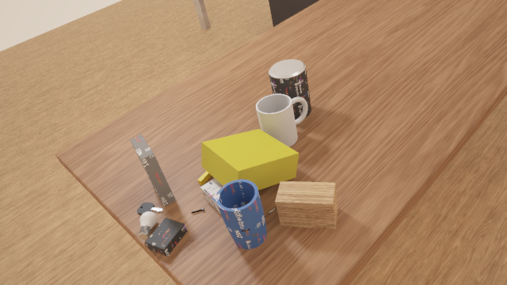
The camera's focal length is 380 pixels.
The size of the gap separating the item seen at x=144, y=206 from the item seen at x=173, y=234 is 4 cm.
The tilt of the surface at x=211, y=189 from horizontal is 0°.
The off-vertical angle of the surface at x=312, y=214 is 0°.
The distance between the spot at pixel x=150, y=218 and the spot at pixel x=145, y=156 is 10 cm.
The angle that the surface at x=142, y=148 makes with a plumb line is 90°.
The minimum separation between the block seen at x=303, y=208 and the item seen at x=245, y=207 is 2 cm.
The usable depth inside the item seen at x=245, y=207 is 9 cm.
